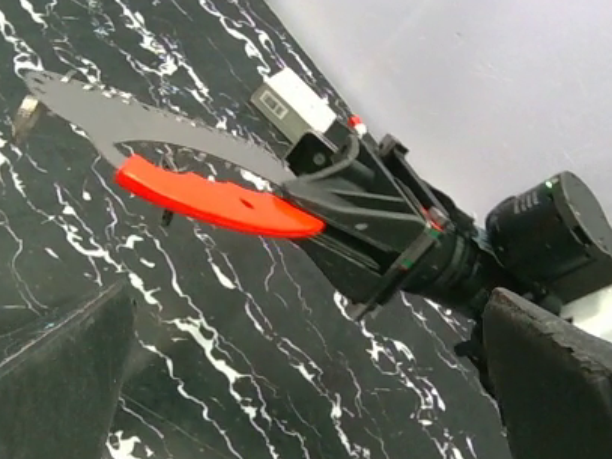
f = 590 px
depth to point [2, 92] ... 447 mm
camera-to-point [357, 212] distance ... 289 mm
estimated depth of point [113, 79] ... 527 mm
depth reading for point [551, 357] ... 105 mm
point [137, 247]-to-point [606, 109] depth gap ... 186 mm
